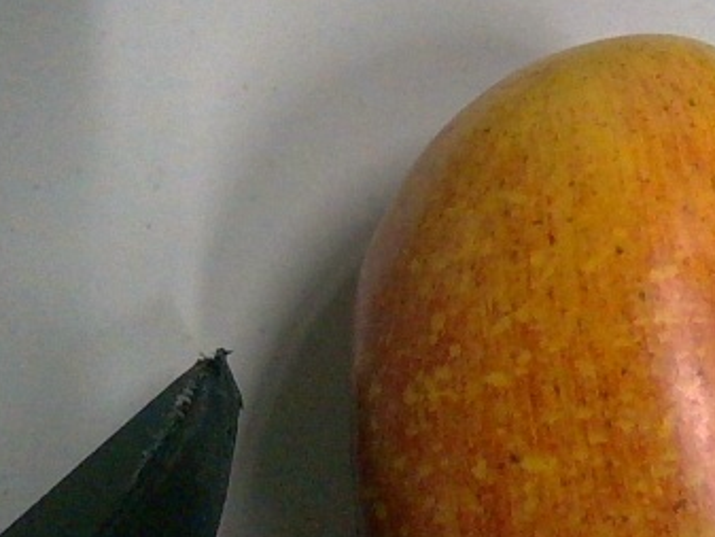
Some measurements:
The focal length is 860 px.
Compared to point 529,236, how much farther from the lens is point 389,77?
5.3 cm
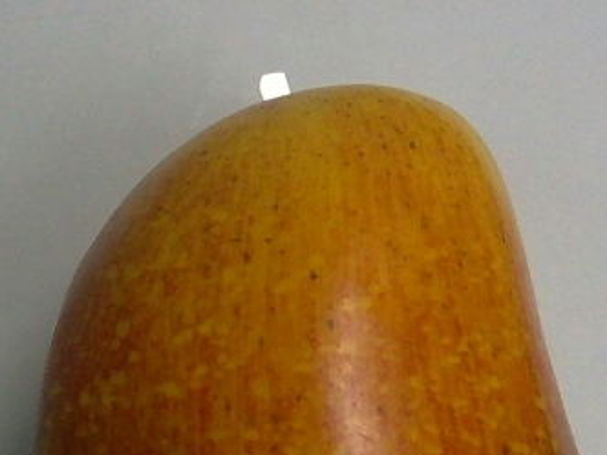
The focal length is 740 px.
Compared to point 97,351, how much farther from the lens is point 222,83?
6.2 cm
